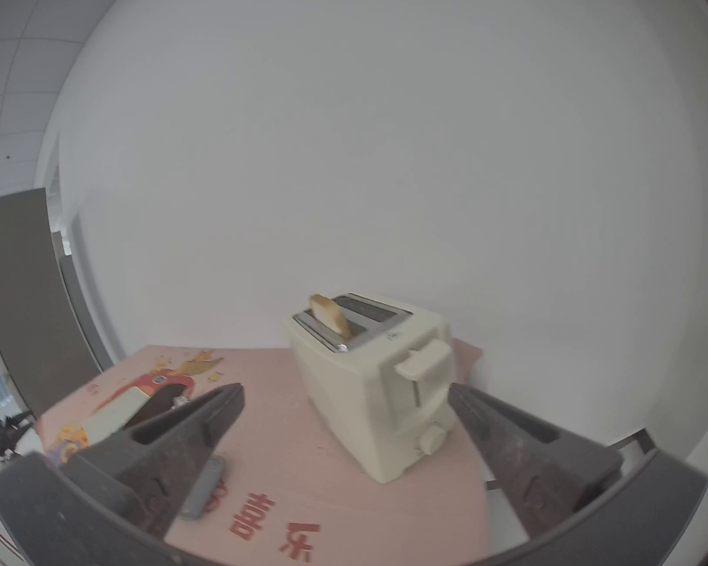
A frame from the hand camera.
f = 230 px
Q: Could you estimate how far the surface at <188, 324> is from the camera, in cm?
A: 63.3 cm.
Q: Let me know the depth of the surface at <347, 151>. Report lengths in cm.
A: 37.8 cm.
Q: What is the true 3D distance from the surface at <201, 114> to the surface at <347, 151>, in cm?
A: 40.5 cm.
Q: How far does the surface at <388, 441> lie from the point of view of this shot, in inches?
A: 7.5 in.
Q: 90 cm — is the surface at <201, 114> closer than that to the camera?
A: Yes.
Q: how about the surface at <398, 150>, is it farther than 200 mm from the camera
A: Yes.
